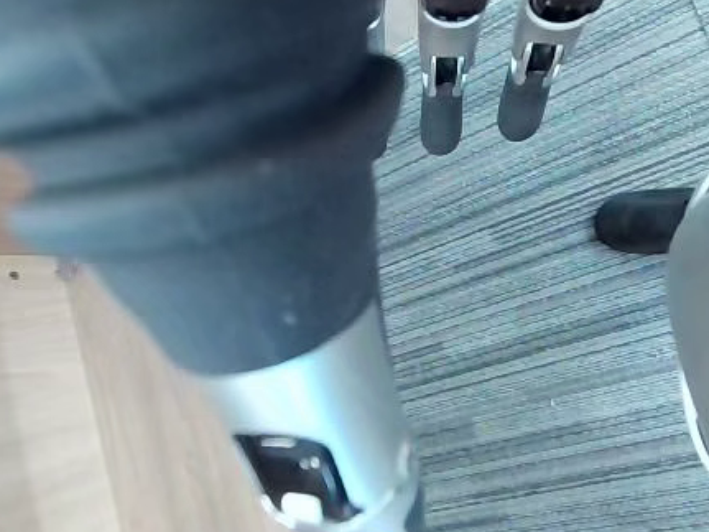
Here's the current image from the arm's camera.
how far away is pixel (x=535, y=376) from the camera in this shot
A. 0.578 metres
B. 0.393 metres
A
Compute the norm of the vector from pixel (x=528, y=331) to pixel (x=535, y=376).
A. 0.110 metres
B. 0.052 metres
B
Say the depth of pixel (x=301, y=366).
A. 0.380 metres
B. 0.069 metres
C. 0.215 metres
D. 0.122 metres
B
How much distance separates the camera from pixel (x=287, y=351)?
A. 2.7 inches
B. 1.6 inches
A
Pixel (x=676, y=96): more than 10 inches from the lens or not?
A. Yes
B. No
A
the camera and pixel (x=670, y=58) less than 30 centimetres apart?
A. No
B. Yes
A
